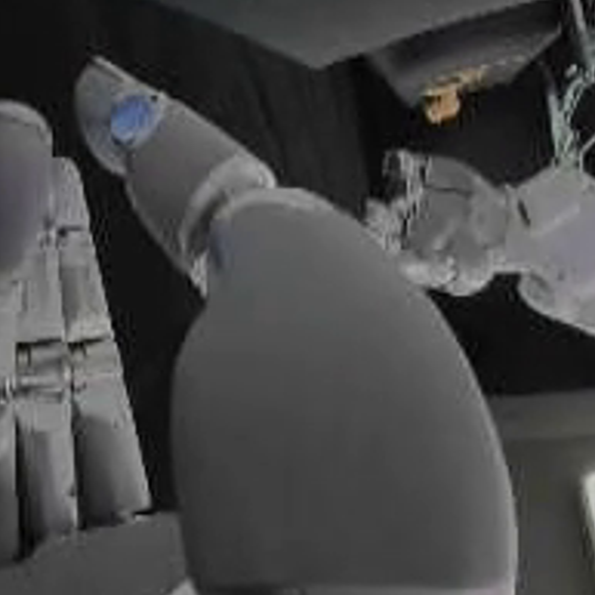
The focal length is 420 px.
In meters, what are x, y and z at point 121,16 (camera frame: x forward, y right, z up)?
(0.749, -0.344, 0.486)

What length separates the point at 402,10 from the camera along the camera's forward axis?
21.33 inches

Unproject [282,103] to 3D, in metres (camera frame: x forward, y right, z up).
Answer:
(1.568, -0.038, 0.598)

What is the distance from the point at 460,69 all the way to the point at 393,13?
1.093 metres

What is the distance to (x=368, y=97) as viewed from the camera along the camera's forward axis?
9.436ft

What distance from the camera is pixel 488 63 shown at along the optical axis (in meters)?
1.382

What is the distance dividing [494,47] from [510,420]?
6.456 ft

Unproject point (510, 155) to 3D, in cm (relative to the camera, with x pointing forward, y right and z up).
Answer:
(253.3, 139.4, 67.9)

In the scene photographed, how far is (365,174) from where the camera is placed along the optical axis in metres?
2.913

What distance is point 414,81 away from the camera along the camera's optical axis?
5.185 feet

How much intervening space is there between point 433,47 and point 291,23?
3.785ft

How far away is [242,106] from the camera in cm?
125.8

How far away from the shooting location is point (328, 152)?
2095 mm

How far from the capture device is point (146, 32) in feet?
2.765

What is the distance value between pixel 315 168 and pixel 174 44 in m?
1.009

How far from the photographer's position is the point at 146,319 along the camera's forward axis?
79.2 cm
